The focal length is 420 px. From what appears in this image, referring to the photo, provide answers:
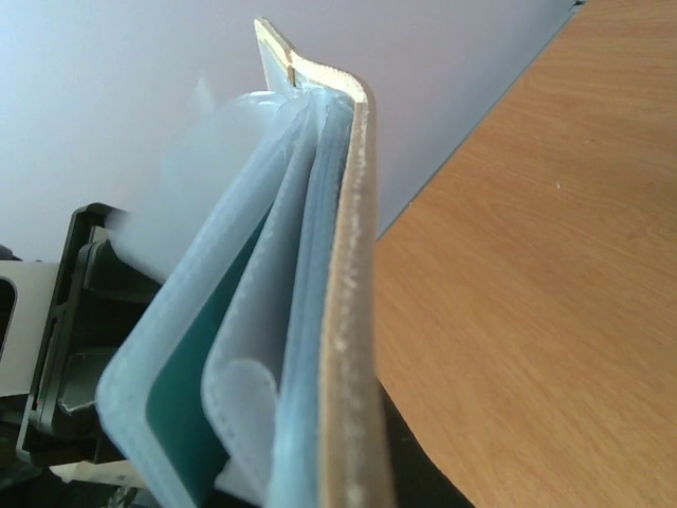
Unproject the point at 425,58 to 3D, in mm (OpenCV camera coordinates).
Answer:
(139, -296, 638)

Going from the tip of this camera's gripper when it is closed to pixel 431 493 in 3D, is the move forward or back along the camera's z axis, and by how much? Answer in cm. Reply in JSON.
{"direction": "back", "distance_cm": 4.4}

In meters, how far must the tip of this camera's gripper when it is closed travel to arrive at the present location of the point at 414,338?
0.43

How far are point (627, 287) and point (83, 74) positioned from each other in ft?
2.09

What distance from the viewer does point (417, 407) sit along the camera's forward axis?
0.45 meters

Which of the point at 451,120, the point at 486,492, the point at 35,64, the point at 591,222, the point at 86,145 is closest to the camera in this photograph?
the point at 486,492

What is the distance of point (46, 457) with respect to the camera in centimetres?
14.8

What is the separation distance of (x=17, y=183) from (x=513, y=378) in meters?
0.64

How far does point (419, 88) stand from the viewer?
655 mm

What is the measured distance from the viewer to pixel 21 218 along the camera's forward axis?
1.829 ft

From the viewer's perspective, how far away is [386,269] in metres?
0.61

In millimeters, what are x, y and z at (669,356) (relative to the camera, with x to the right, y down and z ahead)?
(253, 80, 312)

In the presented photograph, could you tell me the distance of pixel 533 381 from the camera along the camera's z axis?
37.5 cm

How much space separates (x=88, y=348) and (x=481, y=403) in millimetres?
358

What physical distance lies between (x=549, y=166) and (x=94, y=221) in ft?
1.59

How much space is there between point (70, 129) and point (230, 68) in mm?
220

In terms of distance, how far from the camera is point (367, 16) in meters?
0.59

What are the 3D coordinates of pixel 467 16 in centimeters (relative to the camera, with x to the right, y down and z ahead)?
(20.1, -35.8, 62.9)

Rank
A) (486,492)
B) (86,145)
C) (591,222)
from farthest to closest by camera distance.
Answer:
(86,145) > (591,222) > (486,492)

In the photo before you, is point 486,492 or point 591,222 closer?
point 486,492

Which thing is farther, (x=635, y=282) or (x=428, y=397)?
(x=428, y=397)

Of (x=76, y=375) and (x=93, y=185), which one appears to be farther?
(x=93, y=185)

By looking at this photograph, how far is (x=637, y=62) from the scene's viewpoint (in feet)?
1.56

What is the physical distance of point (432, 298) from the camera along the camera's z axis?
0.52 meters

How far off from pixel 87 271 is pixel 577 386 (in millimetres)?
369

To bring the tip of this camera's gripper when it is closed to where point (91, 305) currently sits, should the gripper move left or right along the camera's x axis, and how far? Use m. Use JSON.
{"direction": "left", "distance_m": 0.092}

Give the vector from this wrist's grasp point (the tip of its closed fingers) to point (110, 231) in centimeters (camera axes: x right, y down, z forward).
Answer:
(-9.6, -4.2, 8.1)
